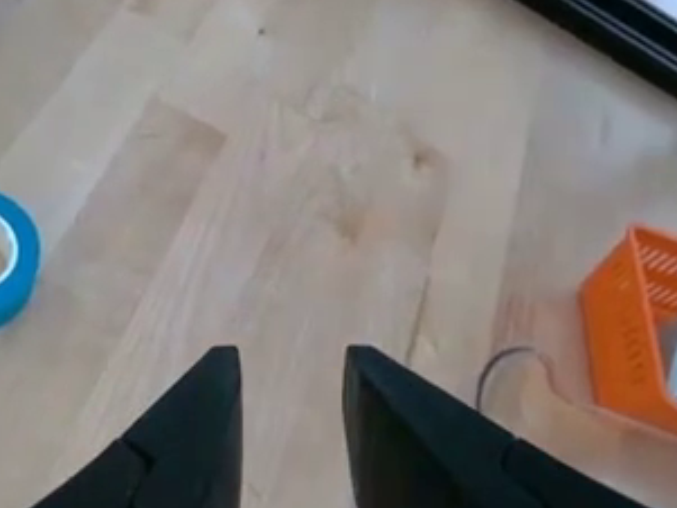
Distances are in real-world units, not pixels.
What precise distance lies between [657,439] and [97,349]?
1.090ft

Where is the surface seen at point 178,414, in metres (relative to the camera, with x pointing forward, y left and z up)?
(0.079, 0.018, -0.018)

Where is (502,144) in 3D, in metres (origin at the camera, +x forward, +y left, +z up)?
(0.525, -0.110, 0.075)

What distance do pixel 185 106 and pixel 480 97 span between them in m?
0.23

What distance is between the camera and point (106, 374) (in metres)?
0.32

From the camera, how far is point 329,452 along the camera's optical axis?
13.98 inches

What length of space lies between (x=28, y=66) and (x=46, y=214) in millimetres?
93

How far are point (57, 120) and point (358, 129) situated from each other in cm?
18.9

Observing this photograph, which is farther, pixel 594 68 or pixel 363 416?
pixel 594 68

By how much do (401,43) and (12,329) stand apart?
0.34 metres

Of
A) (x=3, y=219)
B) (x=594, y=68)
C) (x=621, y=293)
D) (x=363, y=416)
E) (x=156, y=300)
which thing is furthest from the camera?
(x=594, y=68)

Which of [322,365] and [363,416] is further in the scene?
[322,365]

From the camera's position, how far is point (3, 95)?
0.36 m

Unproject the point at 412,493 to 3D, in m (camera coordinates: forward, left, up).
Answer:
(0.080, -0.008, -0.025)

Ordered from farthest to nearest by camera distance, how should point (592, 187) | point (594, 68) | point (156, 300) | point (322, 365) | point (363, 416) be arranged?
point (594, 68), point (592, 187), point (322, 365), point (156, 300), point (363, 416)

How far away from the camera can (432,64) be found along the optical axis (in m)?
0.53

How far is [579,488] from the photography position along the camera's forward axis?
0.07 m

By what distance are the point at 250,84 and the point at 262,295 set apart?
0.14 m

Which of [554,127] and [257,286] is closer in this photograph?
[257,286]

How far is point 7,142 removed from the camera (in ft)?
1.14

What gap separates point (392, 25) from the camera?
533mm

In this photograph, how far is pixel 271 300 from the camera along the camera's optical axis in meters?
0.38

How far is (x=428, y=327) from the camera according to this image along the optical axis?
0.42m
